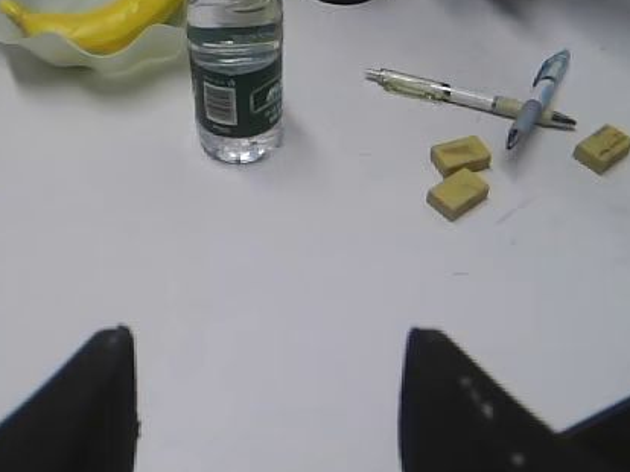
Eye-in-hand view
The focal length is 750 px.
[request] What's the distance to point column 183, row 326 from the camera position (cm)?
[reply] 40.7 centimetres
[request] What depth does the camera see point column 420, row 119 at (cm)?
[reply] 52.0 centimetres
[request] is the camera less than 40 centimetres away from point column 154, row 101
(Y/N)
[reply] N
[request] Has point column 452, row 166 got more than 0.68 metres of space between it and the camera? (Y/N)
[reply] N
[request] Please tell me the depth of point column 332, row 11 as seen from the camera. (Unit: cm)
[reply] 60.0 centimetres
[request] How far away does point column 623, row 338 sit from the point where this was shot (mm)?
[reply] 416 millimetres
